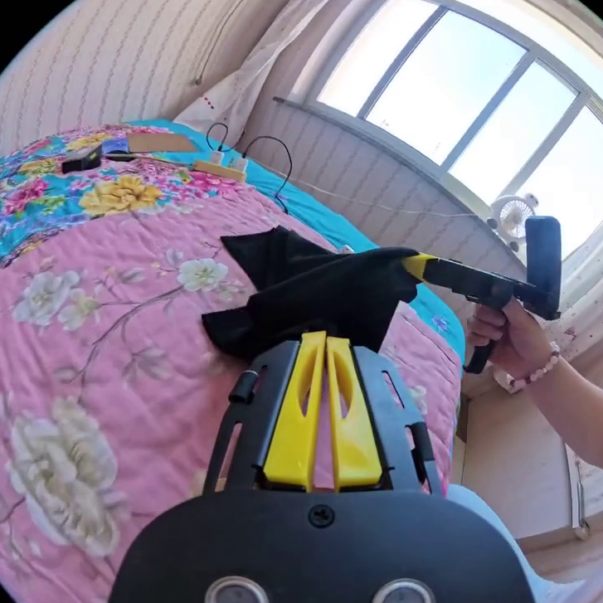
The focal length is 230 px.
What distance is there between the surface at (x=215, y=425) and the surface at (x=449, y=406)?
Answer:
0.421 m
What distance is there between the surface at (x=299, y=433) and the surface at (x=142, y=250)?
Answer:
0.406 m
What distance is there between the surface at (x=330, y=171) and the surface at (x=473, y=403)?
Answer:
1.664 m
Estimate how far from the lens the surface at (x=299, y=433) is.
Answer:
0.068 m
What depth does the camera see the surface at (x=330, y=171) at?
Answer:
1.184 m
The surface at (x=215, y=425) or the surface at (x=473, y=403), farther from camera?
Answer:
the surface at (x=473, y=403)
